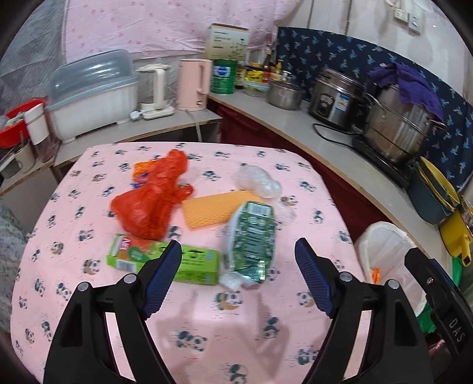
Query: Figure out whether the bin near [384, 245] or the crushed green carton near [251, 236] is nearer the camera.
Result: Going with the crushed green carton.
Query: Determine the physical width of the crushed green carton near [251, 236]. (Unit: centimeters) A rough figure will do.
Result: Maybe 7 centimeters.
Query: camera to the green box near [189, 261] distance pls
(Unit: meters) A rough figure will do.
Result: The green box near [189, 261] sits about 0.22 meters away.
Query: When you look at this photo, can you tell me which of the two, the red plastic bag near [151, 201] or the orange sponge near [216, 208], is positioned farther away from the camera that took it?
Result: It would be the orange sponge.
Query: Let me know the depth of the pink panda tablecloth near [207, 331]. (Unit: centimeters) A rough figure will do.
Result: Its depth is about 17 centimeters.
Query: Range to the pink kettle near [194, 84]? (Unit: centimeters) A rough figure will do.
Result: Depth: 67 centimeters.
